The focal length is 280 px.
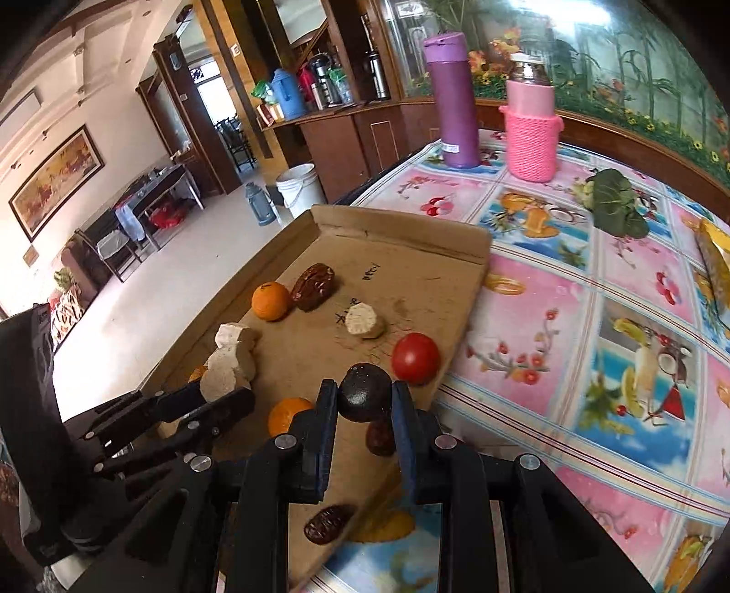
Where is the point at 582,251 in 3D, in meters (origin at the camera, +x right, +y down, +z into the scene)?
(0.223, -0.063, 0.211)

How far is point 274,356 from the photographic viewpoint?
8.61 inches

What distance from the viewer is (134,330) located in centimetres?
174.2

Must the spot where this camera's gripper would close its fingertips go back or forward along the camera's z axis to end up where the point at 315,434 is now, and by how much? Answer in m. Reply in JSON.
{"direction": "back", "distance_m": 0.046}

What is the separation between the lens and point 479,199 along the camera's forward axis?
303 millimetres

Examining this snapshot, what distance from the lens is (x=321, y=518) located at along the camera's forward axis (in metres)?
0.120

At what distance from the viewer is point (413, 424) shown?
88 mm

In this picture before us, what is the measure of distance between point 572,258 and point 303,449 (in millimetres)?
274

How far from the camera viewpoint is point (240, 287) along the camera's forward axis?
0.258 meters

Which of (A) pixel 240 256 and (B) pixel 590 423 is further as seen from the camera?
(A) pixel 240 256

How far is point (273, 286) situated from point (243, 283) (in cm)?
5.0

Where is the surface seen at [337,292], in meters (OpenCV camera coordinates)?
(-0.021, -0.020, 0.249)

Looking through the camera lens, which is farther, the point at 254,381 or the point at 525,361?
the point at 254,381

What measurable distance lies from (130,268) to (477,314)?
4.034 meters

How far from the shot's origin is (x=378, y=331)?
0.651 feet

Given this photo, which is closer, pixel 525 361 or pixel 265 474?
pixel 265 474

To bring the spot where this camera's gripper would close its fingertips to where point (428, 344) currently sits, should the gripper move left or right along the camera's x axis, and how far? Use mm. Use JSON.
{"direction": "right", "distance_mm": 40}

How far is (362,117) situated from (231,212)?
6.499 feet

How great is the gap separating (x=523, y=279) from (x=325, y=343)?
0.175m

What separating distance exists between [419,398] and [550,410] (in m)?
0.088

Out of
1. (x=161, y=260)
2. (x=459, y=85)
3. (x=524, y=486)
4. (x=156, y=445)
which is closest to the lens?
(x=524, y=486)

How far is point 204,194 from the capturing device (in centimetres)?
331.4

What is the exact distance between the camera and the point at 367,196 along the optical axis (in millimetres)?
355

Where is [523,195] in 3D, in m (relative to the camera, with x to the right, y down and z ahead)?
(0.208, -0.152, 0.291)

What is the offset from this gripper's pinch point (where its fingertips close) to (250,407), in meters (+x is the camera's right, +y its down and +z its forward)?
(-0.070, 0.021, 0.030)

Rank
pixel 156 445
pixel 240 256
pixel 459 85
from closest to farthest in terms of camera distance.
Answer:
pixel 156 445
pixel 459 85
pixel 240 256

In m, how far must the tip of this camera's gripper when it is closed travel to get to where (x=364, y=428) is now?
0.050
